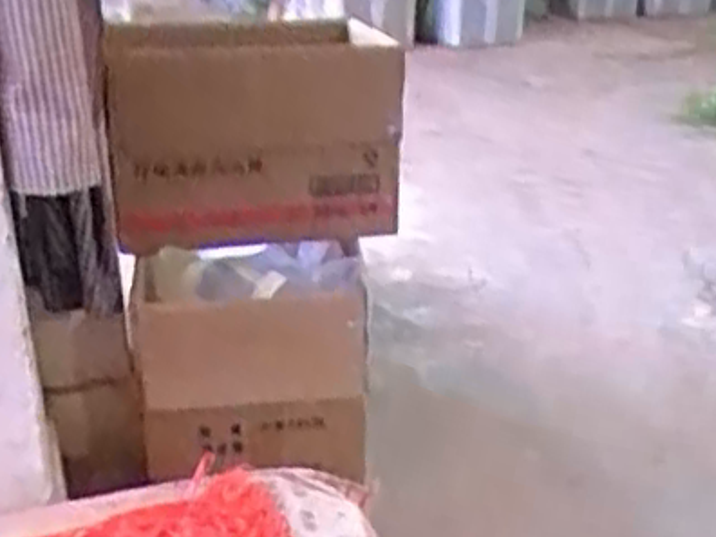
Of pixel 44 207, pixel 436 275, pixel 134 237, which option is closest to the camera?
pixel 44 207

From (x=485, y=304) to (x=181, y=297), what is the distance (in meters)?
0.88

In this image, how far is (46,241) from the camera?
4.574ft

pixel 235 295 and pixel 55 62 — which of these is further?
pixel 235 295

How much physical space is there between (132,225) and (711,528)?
2.899 feet

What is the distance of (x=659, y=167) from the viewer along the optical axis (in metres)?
2.74

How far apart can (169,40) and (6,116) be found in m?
0.47

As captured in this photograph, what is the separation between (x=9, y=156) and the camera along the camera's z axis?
42.96 inches

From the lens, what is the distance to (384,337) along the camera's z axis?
2.20 metres

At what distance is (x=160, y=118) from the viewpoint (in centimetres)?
149.6

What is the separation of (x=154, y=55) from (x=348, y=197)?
0.32m

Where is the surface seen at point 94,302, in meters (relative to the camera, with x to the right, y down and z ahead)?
(-0.337, 0.045, 1.430)

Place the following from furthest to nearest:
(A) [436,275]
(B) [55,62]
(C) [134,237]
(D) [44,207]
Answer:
(A) [436,275] → (C) [134,237] → (D) [44,207] → (B) [55,62]

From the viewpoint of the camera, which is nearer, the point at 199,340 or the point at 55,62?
the point at 55,62

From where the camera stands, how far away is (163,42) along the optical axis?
59.27 inches

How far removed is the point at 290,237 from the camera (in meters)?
1.56

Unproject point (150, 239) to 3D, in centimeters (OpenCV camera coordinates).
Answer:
(-28.4, -3.9, 152.5)

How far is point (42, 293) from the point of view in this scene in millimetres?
1437

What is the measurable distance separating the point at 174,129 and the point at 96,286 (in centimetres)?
23.5

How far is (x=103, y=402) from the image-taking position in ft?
5.13

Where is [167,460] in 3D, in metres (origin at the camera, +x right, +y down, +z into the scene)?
(-0.260, 0.263, 1.503)

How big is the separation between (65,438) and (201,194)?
397mm
